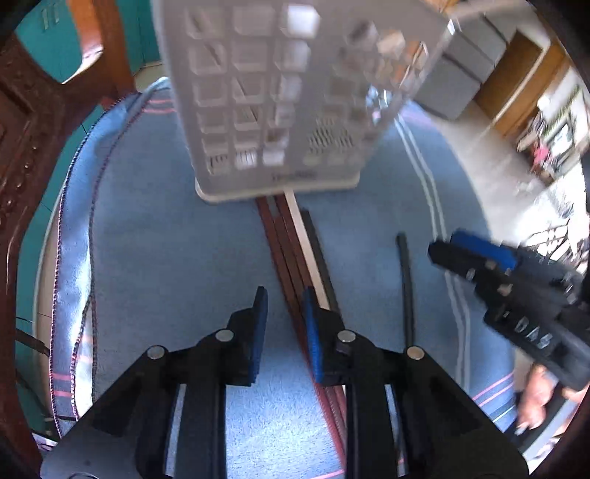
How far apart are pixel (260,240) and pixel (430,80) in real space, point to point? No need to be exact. 63 inches.
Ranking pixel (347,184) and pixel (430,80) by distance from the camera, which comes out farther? Pixel (430,80).
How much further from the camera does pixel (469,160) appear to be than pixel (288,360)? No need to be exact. 39 inches.
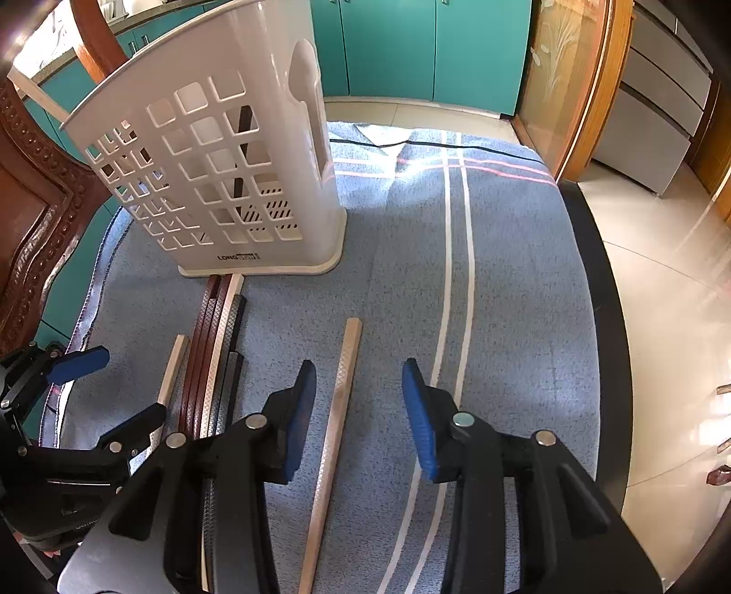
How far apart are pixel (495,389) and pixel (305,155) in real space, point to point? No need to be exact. 6 inches.
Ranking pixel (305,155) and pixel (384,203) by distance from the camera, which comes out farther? Pixel (384,203).
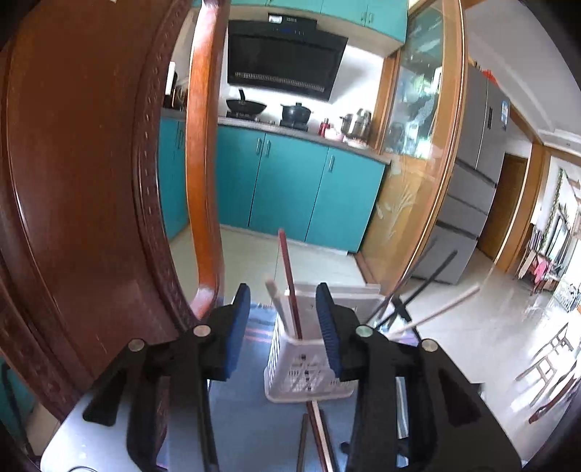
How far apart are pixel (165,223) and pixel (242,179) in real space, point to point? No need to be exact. 23 inches.
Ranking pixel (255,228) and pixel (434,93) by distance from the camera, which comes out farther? Pixel (255,228).
